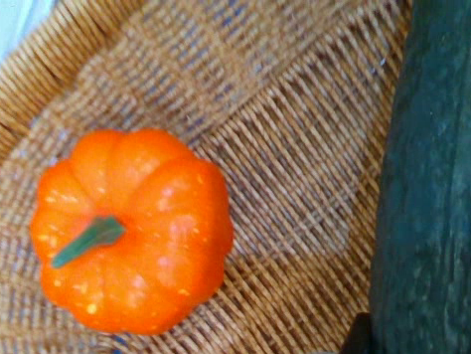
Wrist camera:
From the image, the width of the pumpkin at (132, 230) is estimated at 7.4 cm.
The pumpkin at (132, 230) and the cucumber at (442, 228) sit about 12.1 cm from each other.
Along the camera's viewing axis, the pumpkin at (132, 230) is 22.1 cm out.
